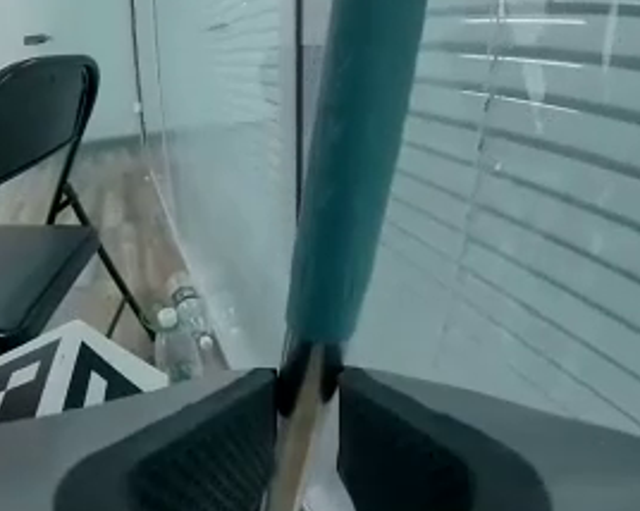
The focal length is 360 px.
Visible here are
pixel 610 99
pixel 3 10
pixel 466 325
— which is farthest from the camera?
pixel 3 10

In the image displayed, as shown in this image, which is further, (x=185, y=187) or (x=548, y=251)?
(x=185, y=187)

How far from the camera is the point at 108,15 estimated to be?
7.544 ft

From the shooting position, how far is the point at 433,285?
0.822 ft

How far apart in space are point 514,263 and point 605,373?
73mm

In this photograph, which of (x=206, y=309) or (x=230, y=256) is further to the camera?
(x=206, y=309)

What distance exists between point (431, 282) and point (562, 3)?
0.187 m

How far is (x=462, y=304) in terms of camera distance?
23.1 centimetres

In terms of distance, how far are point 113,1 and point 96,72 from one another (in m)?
2.707

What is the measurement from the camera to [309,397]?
0.106 m

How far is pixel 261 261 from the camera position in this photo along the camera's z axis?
21.74 inches

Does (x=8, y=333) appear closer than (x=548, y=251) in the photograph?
No

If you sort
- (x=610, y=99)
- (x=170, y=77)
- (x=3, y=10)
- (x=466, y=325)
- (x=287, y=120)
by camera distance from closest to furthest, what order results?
(x=610, y=99) < (x=466, y=325) < (x=287, y=120) < (x=170, y=77) < (x=3, y=10)

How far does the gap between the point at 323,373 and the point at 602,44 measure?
170 mm

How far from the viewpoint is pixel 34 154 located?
0.501 meters

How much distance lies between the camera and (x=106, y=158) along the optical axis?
101.38 inches

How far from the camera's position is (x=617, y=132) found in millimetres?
123

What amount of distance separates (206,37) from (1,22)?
2957 millimetres

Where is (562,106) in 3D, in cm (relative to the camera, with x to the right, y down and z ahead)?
(11.3, -6.5, 14.0)

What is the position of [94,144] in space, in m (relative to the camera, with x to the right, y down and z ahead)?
(-1.969, -0.910, 2.723)

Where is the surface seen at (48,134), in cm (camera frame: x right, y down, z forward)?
(-48.2, -19.8, 52.3)

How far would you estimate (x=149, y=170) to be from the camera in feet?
7.520

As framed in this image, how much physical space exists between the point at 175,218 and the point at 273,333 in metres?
1.001
